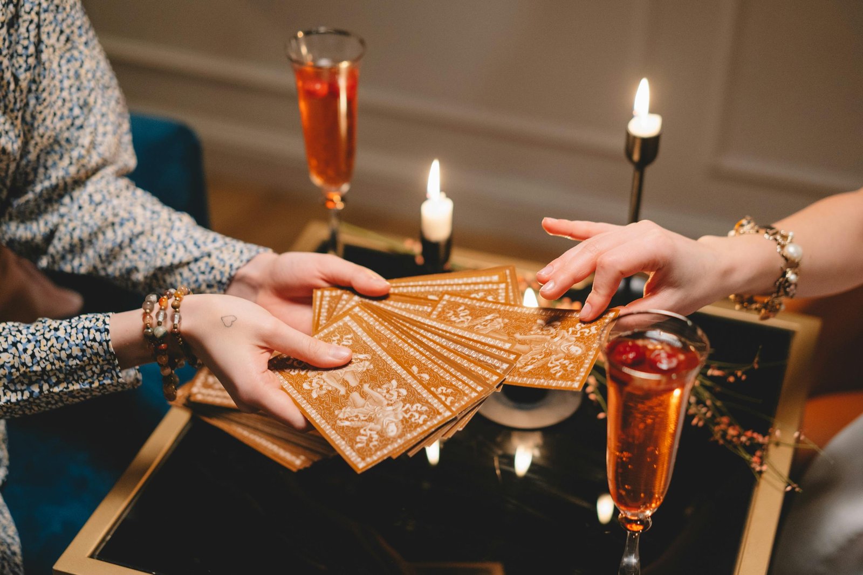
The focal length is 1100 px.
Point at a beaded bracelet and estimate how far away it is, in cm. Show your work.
Pixel: (162, 337)
Opposite edges: (165, 290), (171, 400)
Apparent size = sqrt((171 - 165)**2 + (400 - 290)**2) = 110 px
Real size ~ 7.6 cm
Distance = focal length * real size / apparent size = 1100 * 7.6 / 110 = 76.0 cm
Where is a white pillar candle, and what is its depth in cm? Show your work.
Pixel: (436, 209)
Opposite edges: (434, 160), (437, 241)
Apparent size = sqrt((437 - 434)**2 + (241 - 160)**2) = 81 px
Real size ~ 6.4 cm
Distance = focal length * real size / apparent size = 1100 * 6.4 / 81 = 86.9 cm
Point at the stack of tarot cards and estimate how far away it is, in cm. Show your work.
Pixel: (431, 359)
Opposite edges: (288, 393), (615, 313)
Apparent size = sqrt((615 - 288)**2 + (393 - 313)**2) = 337 px
Real size ~ 22.6 cm
Distance = focal length * real size / apparent size = 1100 * 22.6 / 337 = 73.8 cm
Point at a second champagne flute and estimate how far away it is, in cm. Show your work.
Pixel: (329, 110)
Opposite edges: (323, 27), (336, 254)
Apparent size = sqrt((336 - 323)**2 + (254 - 27)**2) = 227 px
Real size ~ 18.9 cm
Distance = focal length * real size / apparent size = 1100 * 18.9 / 227 = 91.6 cm
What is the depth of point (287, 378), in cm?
73.2
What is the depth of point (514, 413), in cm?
81.5
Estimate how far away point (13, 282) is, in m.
0.91
